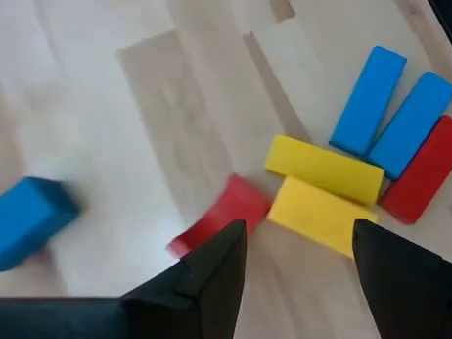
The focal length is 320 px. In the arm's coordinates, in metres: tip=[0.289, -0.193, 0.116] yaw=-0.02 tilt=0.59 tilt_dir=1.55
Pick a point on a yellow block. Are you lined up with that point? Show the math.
Yellow block: pixel (317, 213)
Spot straight below the gripper: (285, 246)
Offset right in the image: about 0.018 m
Offset up in the image: about 0.018 m
Image right, in the arm's axes = (cos(yaw), sin(yaw)) = (cos(-0.02), sin(-0.02)) = (1.000, -0.020)
Image up, in the arm's axes = (-sin(yaw), cos(yaw)) = (0.020, 1.000)
Move = offset right * image right + offset up * image up = 0.018 * (1.000, -0.020) + 0.018 * (0.020, 1.000) = (0.018, 0.018) m
Target = tip + move = (0.289, -0.193) + (0.018, 0.018) = (0.307, -0.175) m
Distance to move = sqrt(0.018^2 + 0.018^2) = 0.025 m
Lined up (within 0.02 m)? 0.025 >= 0.02, so no
